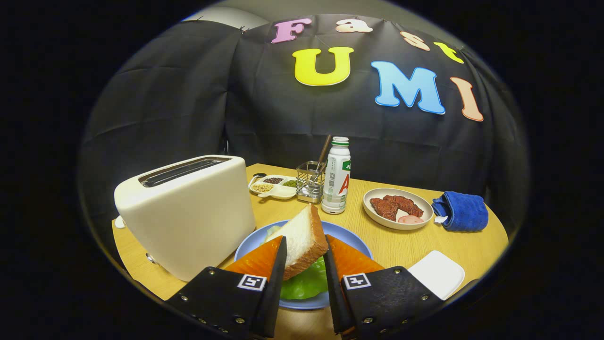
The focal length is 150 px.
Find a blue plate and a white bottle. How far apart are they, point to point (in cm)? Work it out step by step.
Blue plate: pixel (347, 236), depth ≈ 25.6 cm
White bottle: pixel (337, 177), depth ≈ 34.7 cm
Gap in the image plane ≈ 12.3 cm
Depth gap = 34.7 - 25.6 = 9.1 cm
Straight-line distance = √(gap in the image plane² + depth gap²) = √(12.3² + 9.1²) = 15.3 cm
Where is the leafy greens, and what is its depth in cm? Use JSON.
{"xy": [306, 283], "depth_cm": 14.2}
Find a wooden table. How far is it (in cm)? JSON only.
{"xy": [406, 243], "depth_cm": 25.0}
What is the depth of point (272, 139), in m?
0.76
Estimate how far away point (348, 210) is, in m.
0.40
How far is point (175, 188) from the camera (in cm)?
11.9
